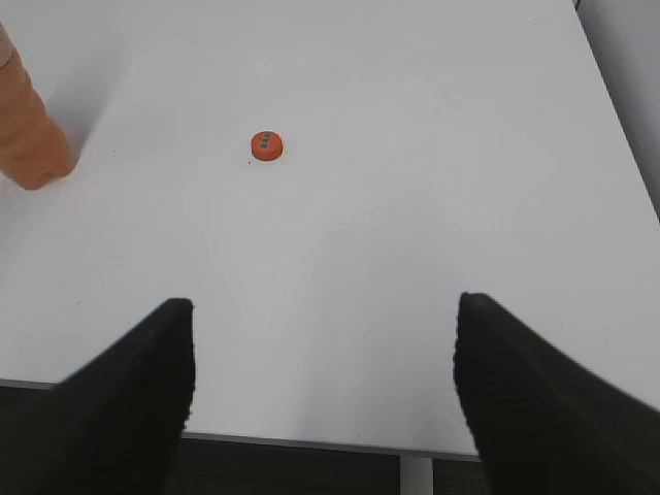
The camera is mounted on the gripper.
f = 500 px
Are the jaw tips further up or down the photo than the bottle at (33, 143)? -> down
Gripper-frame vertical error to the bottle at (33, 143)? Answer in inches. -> down: 1.5 in
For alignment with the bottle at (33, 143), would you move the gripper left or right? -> left
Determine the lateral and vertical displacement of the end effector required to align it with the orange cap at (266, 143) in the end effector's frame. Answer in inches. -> left: 2.0 in; down: 2.0 in
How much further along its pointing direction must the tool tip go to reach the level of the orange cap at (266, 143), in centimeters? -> 36.5 cm
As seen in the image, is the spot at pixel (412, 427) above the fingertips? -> no
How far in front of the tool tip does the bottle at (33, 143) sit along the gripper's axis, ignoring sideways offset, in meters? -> 0.319 m
